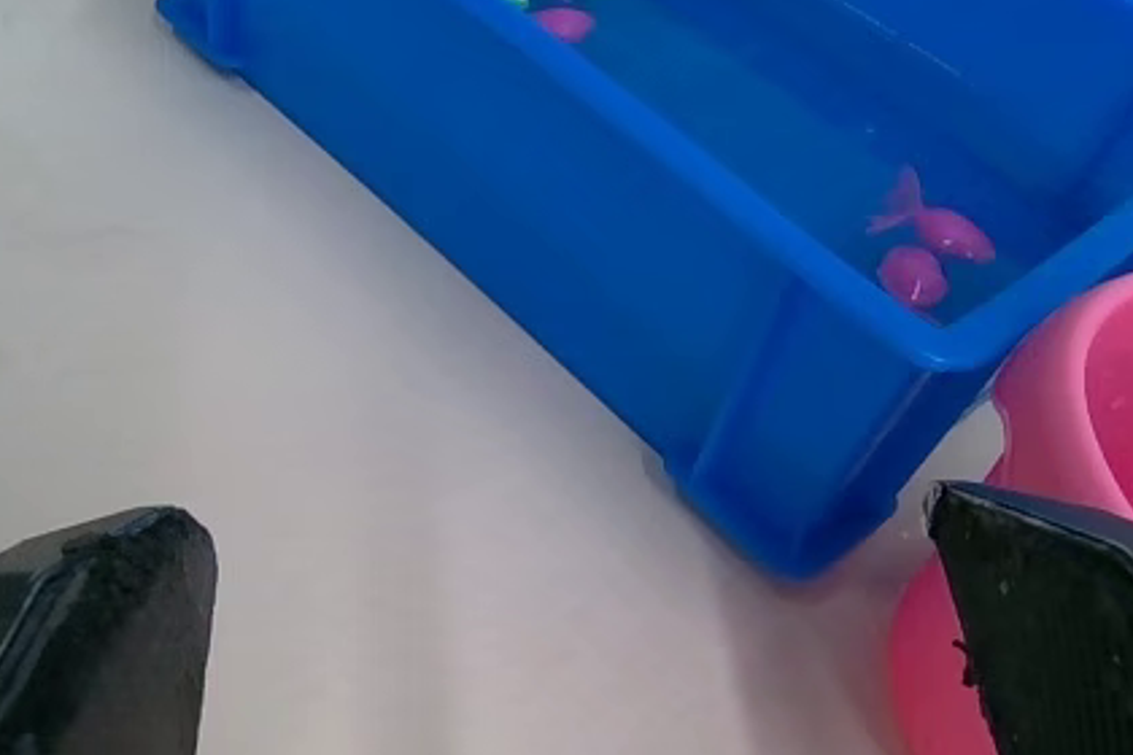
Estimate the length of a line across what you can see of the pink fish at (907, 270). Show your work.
Actual size ≈ 2.1 cm
Opposite edges: (888, 252), (938, 301)
Size in pixels = sqrt((938 - 888)^2 + (301 - 252)^2) = 70 px
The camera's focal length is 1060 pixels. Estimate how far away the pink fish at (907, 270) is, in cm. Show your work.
Distance from the camera = focal length * actual size / size in pixels = 1060 * 2.1 / 70 = 31.8 cm
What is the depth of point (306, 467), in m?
0.253
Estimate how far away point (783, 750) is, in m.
0.228
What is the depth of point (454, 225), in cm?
28.3
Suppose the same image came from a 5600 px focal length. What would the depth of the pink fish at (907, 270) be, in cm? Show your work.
Distance from the camera = focal length * actual size / size in pixels = 5600 * 2.1 / 70 = 168.0 cm
